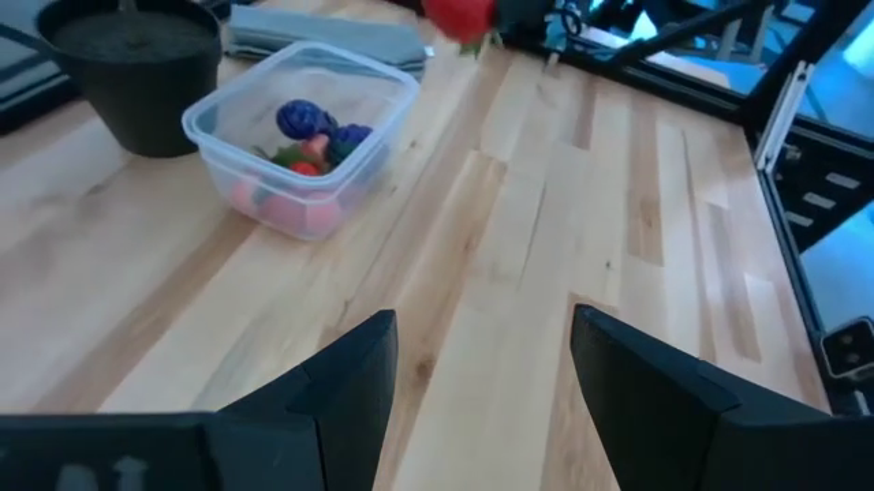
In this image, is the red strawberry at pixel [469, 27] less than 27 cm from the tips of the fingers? Yes
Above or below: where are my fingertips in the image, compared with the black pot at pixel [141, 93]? Below
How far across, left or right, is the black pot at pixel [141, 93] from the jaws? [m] Left 0.236 m
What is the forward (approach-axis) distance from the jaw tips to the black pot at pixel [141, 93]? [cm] 25.1 cm
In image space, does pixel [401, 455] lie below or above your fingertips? Below
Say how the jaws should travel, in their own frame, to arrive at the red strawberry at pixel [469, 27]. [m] Right 0.001 m / up 0.079 m / forward 0.100 m
